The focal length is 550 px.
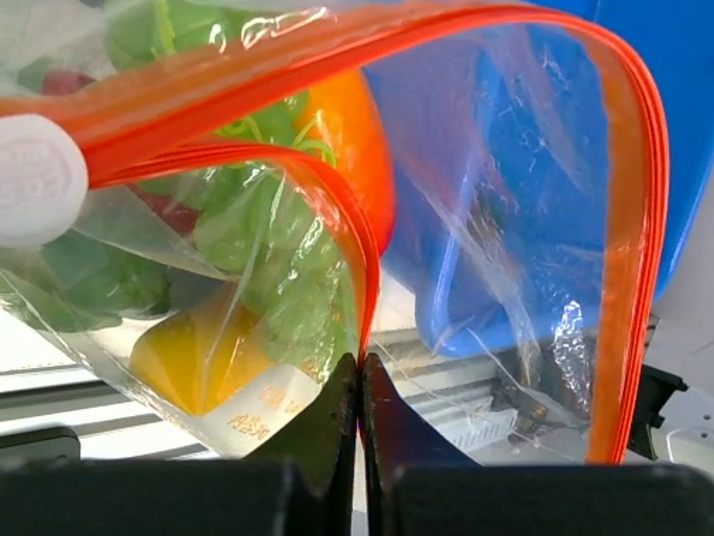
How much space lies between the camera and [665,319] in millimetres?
835

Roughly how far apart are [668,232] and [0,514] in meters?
0.499

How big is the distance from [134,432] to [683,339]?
0.795m

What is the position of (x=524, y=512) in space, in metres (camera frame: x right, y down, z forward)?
(0.010, 0.014, 0.031)

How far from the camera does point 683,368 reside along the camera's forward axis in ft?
2.675

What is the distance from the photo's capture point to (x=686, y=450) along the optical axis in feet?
1.559

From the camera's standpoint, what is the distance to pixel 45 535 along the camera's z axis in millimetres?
30

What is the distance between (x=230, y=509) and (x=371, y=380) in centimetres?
9.1

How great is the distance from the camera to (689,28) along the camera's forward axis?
41.0cm

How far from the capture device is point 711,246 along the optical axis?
2.575 feet

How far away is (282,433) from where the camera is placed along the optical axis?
0.090m

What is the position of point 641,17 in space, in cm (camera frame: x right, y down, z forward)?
(22.3, -19.6, 43.3)

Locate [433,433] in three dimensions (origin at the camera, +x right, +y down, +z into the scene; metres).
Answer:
(0.013, 0.028, 0.090)

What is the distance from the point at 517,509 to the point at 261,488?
0.016 meters

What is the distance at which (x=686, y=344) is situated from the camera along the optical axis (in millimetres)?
811

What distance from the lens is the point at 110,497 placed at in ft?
0.104

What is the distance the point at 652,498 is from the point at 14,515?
0.122ft
